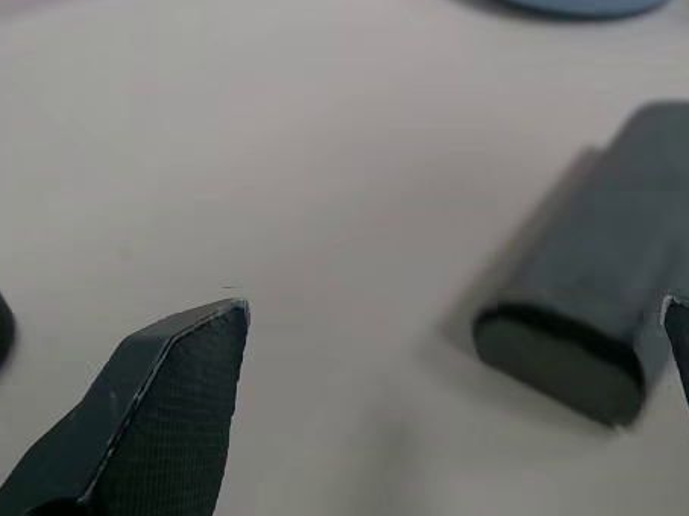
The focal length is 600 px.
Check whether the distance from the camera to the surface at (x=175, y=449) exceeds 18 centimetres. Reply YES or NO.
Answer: NO.
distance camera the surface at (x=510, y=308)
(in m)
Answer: 0.181 metres.
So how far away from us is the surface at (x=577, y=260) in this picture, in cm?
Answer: 18.9 centimetres.
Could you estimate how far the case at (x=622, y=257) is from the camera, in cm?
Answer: 18.8 centimetres.
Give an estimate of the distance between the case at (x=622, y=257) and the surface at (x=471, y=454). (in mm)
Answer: 81 millimetres.
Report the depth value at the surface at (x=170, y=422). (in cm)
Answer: 7.2 centimetres.
